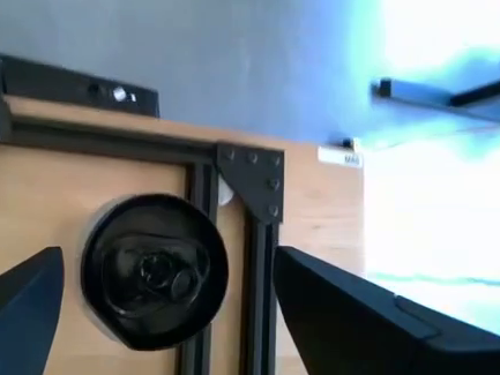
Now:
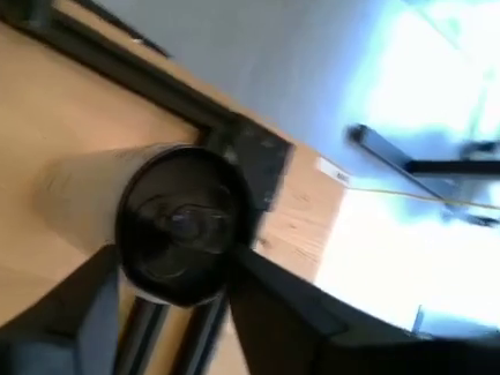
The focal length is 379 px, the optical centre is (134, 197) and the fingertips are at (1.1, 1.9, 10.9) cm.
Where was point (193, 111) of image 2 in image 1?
[172, 154]
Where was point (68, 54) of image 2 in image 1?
[45, 147]
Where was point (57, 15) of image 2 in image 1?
[18, 120]
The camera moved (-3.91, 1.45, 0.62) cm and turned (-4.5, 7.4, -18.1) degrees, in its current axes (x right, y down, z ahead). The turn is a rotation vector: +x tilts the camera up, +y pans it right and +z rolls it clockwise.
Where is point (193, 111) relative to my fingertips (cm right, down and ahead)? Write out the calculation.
In image 1: (172, 154)
Lens distortion: small
Corrected for the turn = (172, 154) rotated by (4.5, -7.4, 18.1) degrees = (140, 131)
Parallax in x = 140 - 193 = -53 px
Pixels from centre = 140 - 134 = 6 px
Depth = (focal length * move right - pixels from centre * move ahead) / parallax = (379 * (-3.91) - 6 * 0.62) / (-53) = (-1481.89 - 3.72) / (-53) = -1485.61 / (-53) = 28.0 cm
Right of the camera = (x - centre x) * depth / focal length = (193 - 134) * 28.0 / 379 = 4.4 cm
Down from the camera = (y - centre y) * depth / focal length = (111 - 197) * 28.0 / 379 = -6.4 cm
From the fingertips = (right, down, depth) - fingertips = (4.4, -6.4, 28.0) - (1.1, 1.9, 10.9) = (3.3, -8.3, 17.1) cm
Between the fingers? no
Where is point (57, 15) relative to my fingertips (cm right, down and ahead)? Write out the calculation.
In image 1: (18, 120)
Lens distortion: small
Corrected for the turn = (18, 120) rotated by (4.5, -7.4, 18.1) degrees = (-3, 42)
Parallax in x = -3 - 57 = -60 px
Pixels from centre = -3 - 134 = -137 px
Depth = (focal length * move right - pixels from centre * move ahead) / parallax = (379 * (-3.91) - (-137) * 0.62) / (-60) = (-1481.89 - (-84.94)) / (-60) = -1396.95 / (-60) = 23.3 cm
Right of the camera = (x - centre x) * depth / focal length = (57 - 134) * 23.3 / 379 = -4.7 cm
Down from the camera = (y - centre y) * depth / focal length = (15 - 197) * 23.3 / 379 = -11.2 cm
From the fingertips = (right, down, depth) - fingertips = (-4.7, -11.2, 23.3) - (1.1, 1.9, 10.9) = (-5.8, -13.1, 12.4) cm
Between the fingers? no
